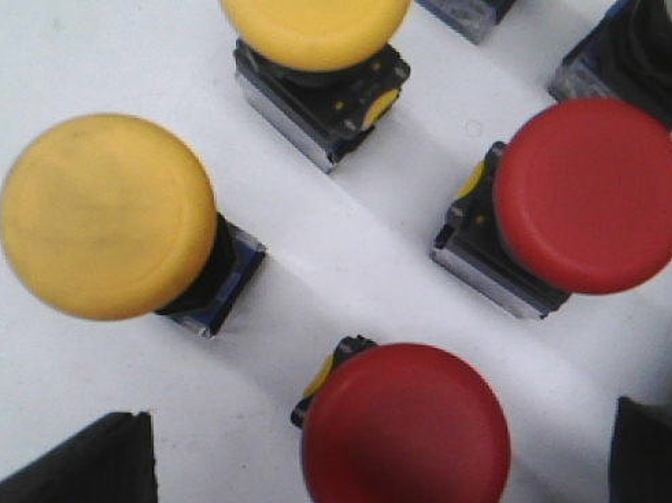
Can you estimate how wide the yellow button at (109, 211) actually is?
(A) 4 centimeters (B) 5 centimeters
(A)
How far is it from the red button at (403, 431) over to the yellow button at (109, 211)?
(A) 10 centimeters (B) 7 centimeters
(B)
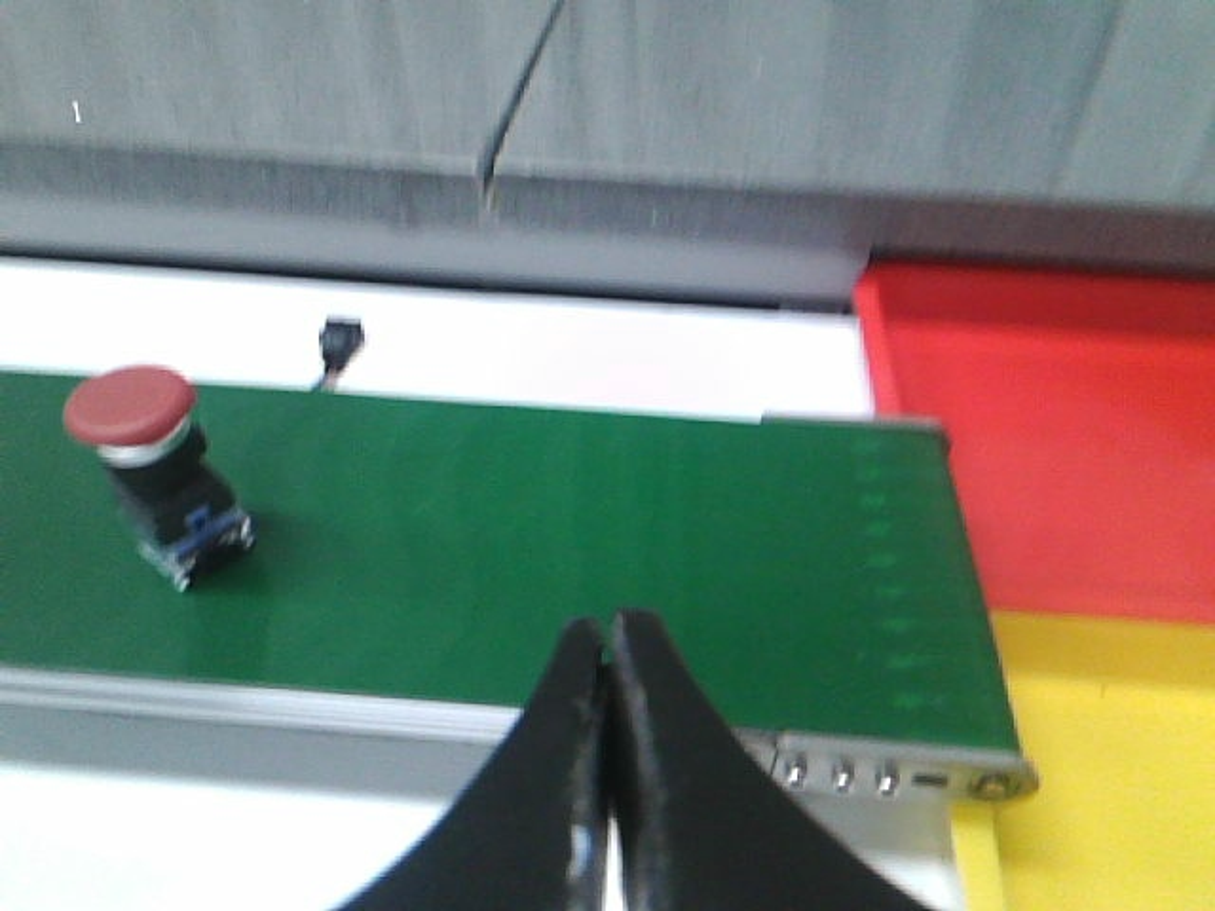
Can you estimate how wide the red button actually is?
(A) 4 centimeters (B) 2 centimeters
(A)
How far is it from the red tray at (1069, 384) over to the red button at (133, 407)?
(A) 95 centimeters (B) 23 centimeters (C) 47 centimeters (D) 12 centimeters
(C)
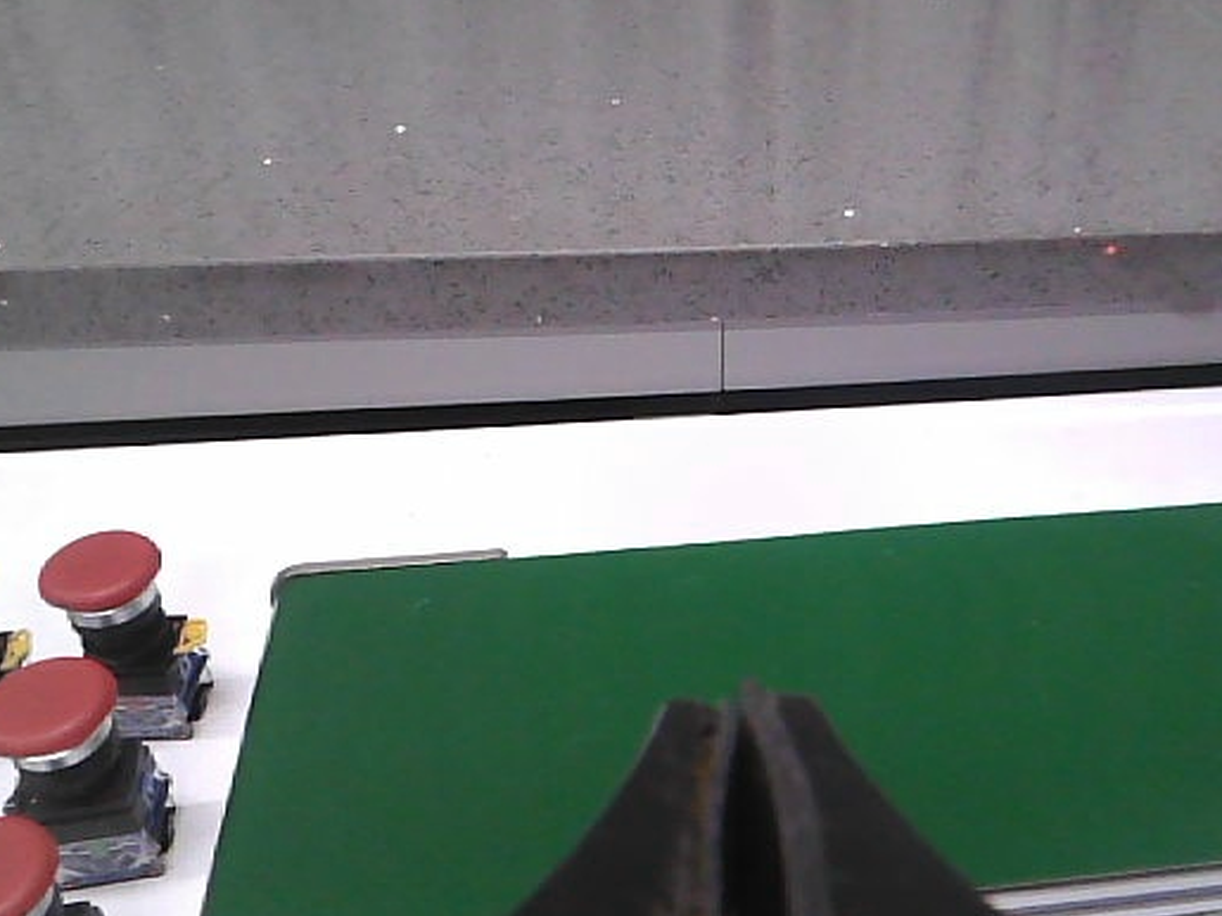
How far is it from the red button at (98, 573) over to the green conveyor belt at (1159, 689)?
(A) 35 centimeters (B) 76 centimeters
(A)
